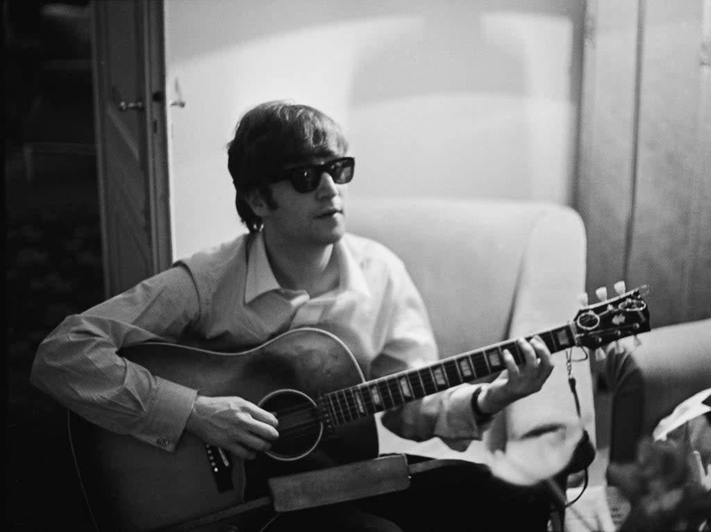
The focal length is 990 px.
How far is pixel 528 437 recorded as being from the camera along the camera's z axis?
1965mm

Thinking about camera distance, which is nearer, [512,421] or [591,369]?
[512,421]

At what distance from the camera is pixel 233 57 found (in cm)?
254

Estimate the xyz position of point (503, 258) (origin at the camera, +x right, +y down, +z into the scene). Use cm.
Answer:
(34, -2, 229)

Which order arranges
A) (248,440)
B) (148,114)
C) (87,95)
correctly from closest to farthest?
(248,440) < (148,114) < (87,95)

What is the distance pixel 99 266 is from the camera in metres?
4.46

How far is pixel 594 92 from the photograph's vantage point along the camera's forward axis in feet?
8.55

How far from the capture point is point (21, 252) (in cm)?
463

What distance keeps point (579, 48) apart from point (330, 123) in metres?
1.03

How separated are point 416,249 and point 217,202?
1.76 feet

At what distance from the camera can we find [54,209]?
5.35m

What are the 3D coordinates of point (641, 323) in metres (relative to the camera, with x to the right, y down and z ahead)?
(0.50, 0.10, 1.73)

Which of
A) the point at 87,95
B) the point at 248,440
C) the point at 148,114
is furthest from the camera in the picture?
the point at 87,95

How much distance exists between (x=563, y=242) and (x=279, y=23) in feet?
3.04

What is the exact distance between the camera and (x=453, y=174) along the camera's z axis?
8.87ft

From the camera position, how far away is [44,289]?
13.5 ft

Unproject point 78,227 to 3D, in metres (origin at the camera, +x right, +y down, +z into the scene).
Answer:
(-1.41, -0.20, 5.03)

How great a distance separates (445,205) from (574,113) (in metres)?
0.59

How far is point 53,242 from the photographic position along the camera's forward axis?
4797mm

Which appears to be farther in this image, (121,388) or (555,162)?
(555,162)

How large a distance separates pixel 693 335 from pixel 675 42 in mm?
786

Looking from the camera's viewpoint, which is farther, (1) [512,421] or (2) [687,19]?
(2) [687,19]

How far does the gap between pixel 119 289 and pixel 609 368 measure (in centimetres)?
178
